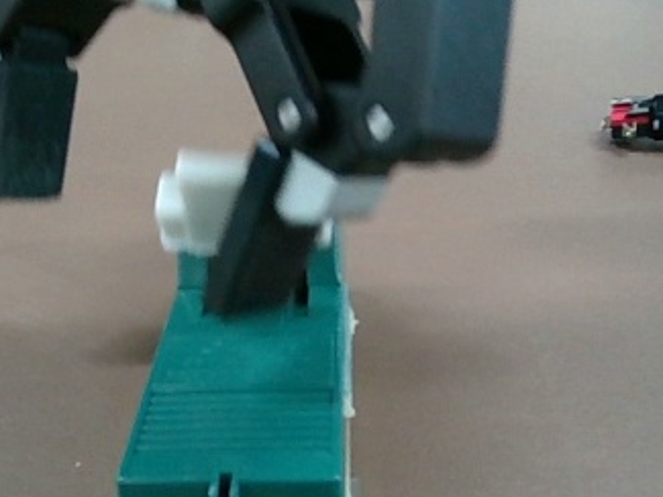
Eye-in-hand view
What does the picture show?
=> A black gripper is positioned over a green plastic object with a white part, on a brownish surface.
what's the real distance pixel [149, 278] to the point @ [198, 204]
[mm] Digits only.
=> 100
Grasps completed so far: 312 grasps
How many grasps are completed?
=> 312 grasps have been completed so far.
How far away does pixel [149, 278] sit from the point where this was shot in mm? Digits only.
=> 271
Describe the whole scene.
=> Black gripper fingers with silver-coloured fasteners reach in from the top, blurred and close to the camera. Below them, a green plastic object with a white part at its far end rests on a plain brownish surface. A small red and black item sits near the right edge.
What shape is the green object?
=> Long and roughly rectangular
